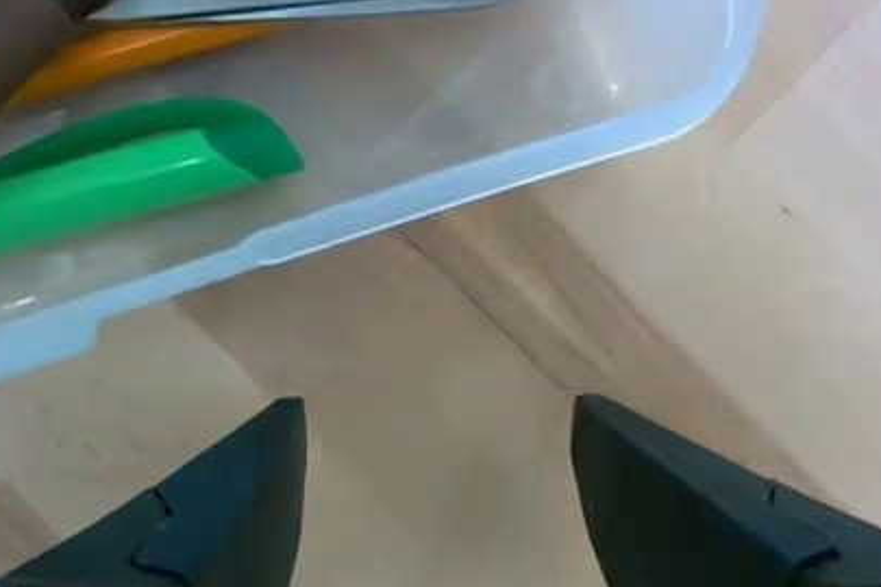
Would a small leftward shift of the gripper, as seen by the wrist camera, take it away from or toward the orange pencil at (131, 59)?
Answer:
toward
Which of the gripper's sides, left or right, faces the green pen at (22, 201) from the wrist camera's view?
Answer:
left
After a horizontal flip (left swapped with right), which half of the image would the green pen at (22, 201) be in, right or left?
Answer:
right
